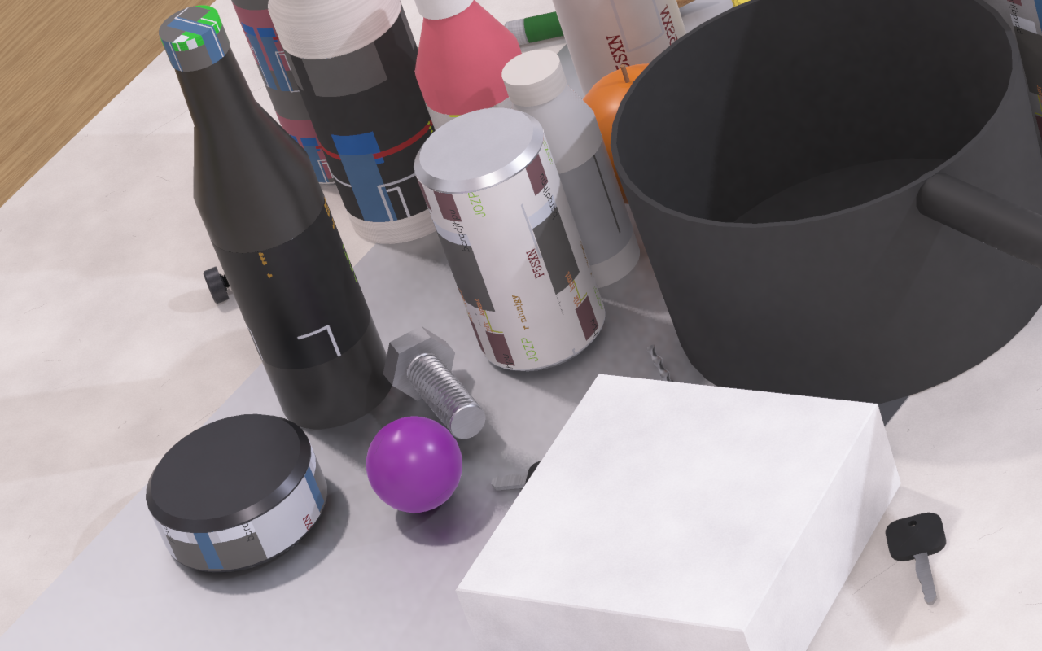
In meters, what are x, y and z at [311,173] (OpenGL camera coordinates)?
(-0.102, 0.074, -1.802)

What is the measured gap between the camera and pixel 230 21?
2.207 metres

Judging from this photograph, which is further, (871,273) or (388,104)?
(388,104)

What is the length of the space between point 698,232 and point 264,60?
364 millimetres

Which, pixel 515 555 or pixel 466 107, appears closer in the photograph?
pixel 515 555

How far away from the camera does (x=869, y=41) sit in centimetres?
185.7

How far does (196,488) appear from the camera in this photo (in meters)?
1.798

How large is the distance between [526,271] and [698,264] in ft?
0.363

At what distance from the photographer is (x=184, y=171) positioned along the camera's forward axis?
2092 mm

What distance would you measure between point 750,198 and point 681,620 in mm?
358

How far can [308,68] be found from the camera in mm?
1913

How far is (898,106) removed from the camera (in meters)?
1.878

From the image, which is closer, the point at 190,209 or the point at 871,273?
the point at 871,273

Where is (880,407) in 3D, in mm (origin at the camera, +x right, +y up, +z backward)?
(171, -39, -1755)

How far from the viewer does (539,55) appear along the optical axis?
1844 millimetres

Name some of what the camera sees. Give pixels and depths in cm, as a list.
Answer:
- bottle (274,237): 179.3 cm
- bolt (433,380): 183.0 cm

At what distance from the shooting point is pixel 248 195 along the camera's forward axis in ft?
5.843

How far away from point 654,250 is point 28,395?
38.6 centimetres
